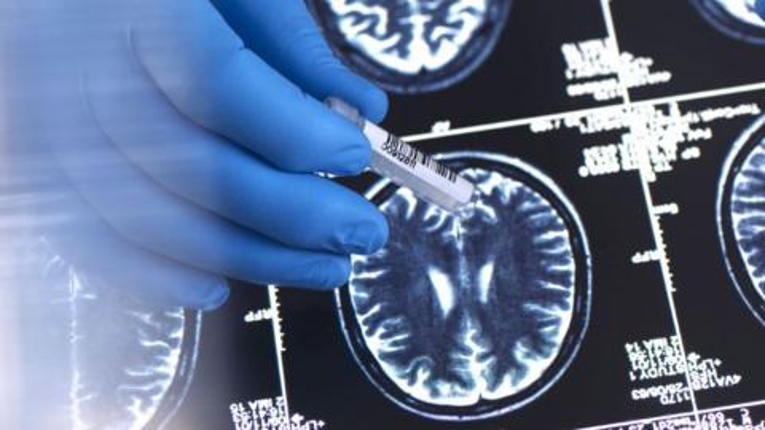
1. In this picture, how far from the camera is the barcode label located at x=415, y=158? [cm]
It's about 40.8 centimetres away.
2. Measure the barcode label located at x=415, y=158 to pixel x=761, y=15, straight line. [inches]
Best guess: 4.5 inches.
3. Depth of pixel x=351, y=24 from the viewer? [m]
Maybe 0.455 metres.
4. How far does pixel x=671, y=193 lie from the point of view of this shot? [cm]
44.4 centimetres or so.
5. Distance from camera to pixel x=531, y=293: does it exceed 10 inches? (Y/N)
Y.
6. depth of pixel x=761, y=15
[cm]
Estimated at 44.6 centimetres.
